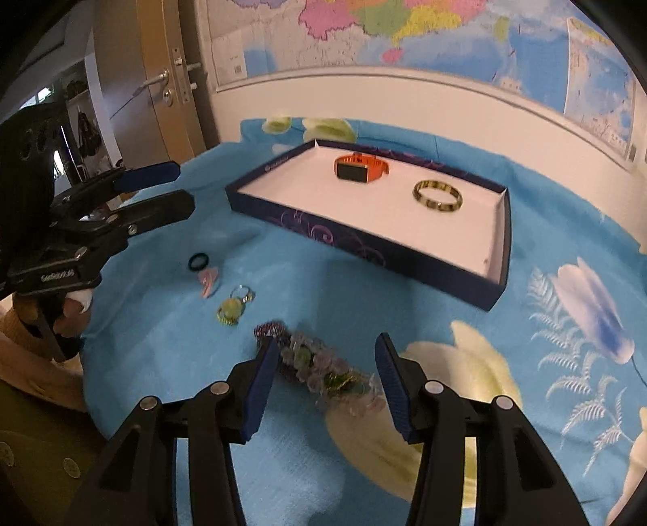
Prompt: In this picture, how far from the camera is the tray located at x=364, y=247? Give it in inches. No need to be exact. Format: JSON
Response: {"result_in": 8}

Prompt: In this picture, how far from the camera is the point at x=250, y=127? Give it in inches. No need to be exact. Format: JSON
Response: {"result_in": 20}

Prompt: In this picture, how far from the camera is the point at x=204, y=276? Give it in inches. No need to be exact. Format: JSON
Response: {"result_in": 8}

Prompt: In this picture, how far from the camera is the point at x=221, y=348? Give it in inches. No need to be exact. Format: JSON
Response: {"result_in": 6}

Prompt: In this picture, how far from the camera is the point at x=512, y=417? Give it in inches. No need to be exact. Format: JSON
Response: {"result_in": 2}

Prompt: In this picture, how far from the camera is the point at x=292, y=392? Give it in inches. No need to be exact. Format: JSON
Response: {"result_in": 6}

